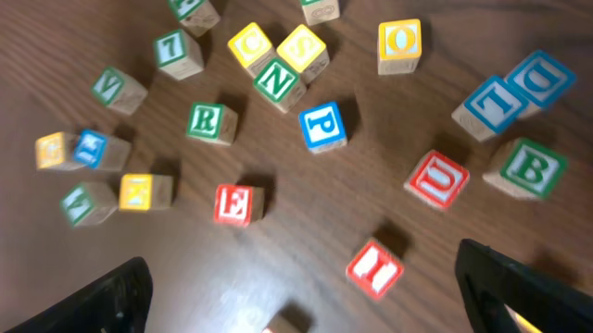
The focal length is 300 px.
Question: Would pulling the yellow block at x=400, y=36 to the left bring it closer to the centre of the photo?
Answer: yes

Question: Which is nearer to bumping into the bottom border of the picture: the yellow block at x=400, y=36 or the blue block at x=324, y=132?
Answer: the blue block

